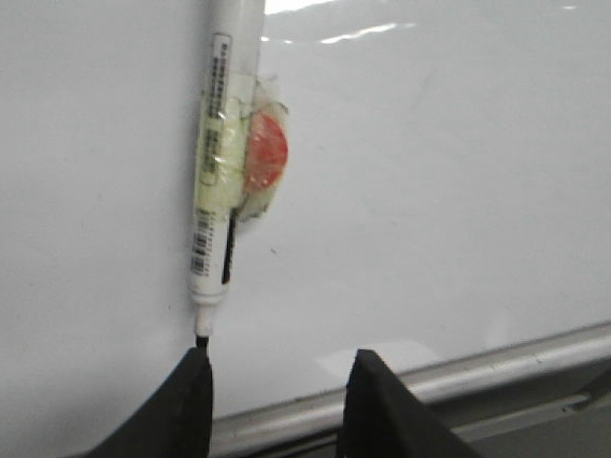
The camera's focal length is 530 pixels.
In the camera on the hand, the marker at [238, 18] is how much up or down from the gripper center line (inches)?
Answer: up 3.0
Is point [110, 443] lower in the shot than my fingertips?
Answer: yes
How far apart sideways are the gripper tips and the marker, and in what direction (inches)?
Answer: left 0.4
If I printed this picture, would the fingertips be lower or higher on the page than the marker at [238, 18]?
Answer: lower
